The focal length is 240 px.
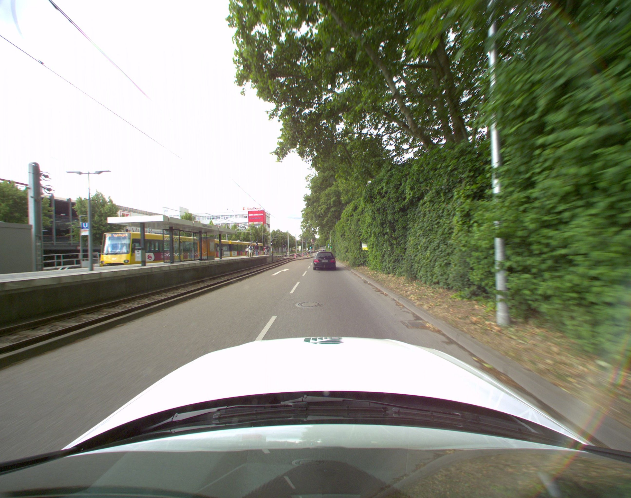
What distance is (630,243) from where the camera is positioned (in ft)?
7.20

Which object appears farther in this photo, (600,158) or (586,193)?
(586,193)

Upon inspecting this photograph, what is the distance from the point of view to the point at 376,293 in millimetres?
8121

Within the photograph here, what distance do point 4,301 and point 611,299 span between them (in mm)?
11654

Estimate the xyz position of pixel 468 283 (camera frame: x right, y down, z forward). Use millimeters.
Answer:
(3372, 799, 5374)

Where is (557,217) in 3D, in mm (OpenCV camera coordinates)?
(3037, -375, 3022)

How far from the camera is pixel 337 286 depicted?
32.7 feet

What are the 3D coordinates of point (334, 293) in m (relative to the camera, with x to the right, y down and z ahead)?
(0.52, 1.61, 8.39)

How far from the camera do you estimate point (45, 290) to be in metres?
7.03

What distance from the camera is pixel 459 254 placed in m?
5.35

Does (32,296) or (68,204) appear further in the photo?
(68,204)

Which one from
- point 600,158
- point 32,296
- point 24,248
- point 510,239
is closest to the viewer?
point 600,158

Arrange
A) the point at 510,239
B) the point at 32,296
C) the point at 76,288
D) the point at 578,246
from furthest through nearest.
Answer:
the point at 76,288 → the point at 32,296 → the point at 510,239 → the point at 578,246

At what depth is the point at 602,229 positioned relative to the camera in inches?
98.3

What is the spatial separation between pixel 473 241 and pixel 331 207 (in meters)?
29.1

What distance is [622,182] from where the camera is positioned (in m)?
2.13

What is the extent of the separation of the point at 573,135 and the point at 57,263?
83.3ft

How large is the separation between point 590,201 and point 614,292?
0.91 metres

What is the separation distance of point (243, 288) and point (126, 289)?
492 centimetres

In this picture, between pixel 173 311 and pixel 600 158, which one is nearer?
pixel 600 158

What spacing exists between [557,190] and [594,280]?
104cm

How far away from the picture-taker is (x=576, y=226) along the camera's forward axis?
2.71 m

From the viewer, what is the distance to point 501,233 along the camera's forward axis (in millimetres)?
3563
